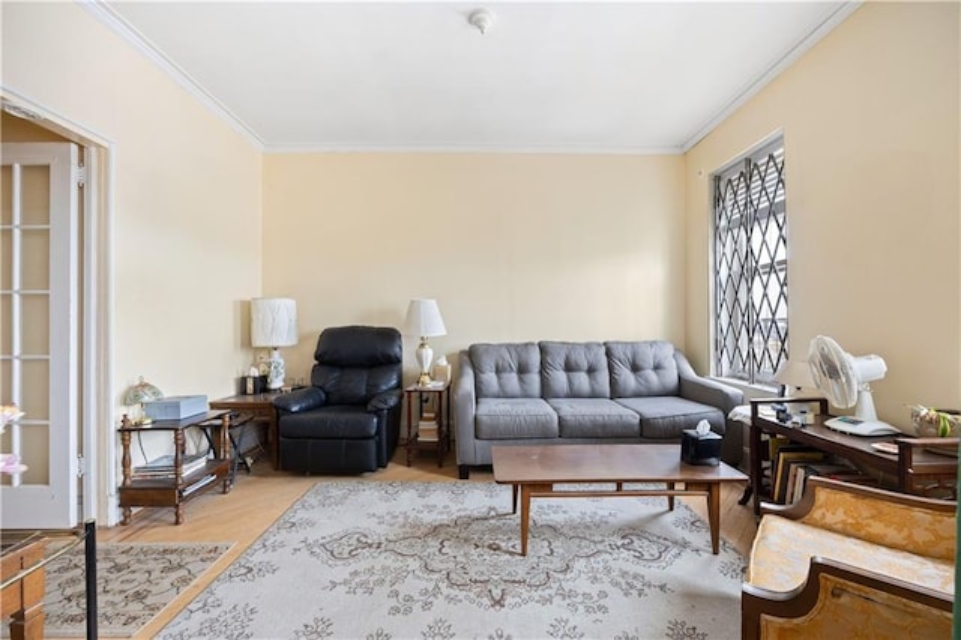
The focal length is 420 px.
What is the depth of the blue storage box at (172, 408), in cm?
245.9
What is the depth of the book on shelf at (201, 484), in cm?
248.8
